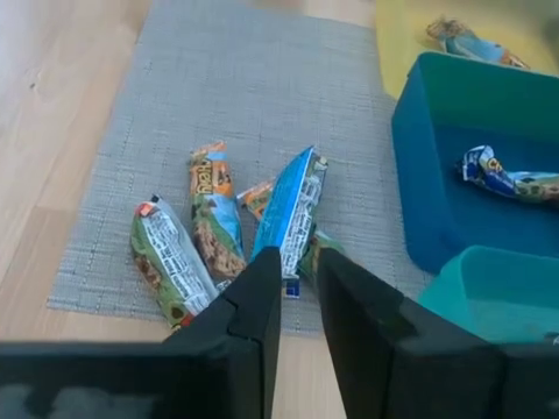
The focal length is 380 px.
From the camera's point of view, which is nearer: point (129, 204) or the bar at (526, 185)?
point (129, 204)
Which is closest to the camera between point (134, 101) and point (443, 303)?
point (443, 303)
Which has the lower depth value, point (454, 69) or point (360, 306)?
point (360, 306)
Give the depth of point (4, 144) relative to the camera.
approx. 11.1 inches
I want to know how far point (255, 221) is from the camera.
approx. 11.3 inches
